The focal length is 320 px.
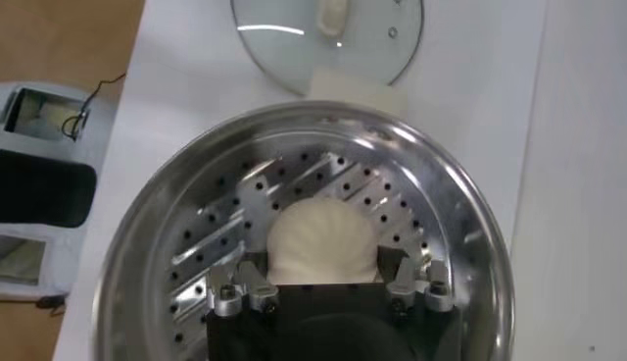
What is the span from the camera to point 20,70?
1.08m

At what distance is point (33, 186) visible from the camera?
75.5 centimetres

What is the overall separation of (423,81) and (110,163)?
0.45m

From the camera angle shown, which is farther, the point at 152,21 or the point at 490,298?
the point at 152,21

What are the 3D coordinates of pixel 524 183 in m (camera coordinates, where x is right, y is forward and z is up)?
(0.325, 0.497, 0.003)

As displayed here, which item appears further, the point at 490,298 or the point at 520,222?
the point at 520,222

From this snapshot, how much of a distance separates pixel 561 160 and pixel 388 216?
0.39m

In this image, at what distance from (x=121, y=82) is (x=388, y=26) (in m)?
1.02

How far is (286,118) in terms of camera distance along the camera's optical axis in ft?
0.83

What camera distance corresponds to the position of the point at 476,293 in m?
0.27

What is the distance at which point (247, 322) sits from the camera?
0.450 ft

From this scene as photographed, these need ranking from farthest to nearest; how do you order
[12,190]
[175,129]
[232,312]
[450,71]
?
[12,190] → [450,71] → [175,129] → [232,312]

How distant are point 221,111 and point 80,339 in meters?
0.34

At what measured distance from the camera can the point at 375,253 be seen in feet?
0.76

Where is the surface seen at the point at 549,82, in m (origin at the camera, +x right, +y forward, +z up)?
(0.377, 0.515, 0.166)

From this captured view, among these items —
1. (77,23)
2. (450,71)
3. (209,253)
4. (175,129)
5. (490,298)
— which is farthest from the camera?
(77,23)

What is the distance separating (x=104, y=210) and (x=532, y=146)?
0.62 m

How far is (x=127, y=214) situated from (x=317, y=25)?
336 millimetres

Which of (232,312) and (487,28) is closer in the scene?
(232,312)

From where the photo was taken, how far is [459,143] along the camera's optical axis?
19.09 inches

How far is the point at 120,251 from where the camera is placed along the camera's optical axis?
0.21 meters

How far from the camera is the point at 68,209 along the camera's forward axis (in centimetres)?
82.8

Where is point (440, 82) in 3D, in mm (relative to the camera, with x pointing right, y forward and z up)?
(189, 487, 156)
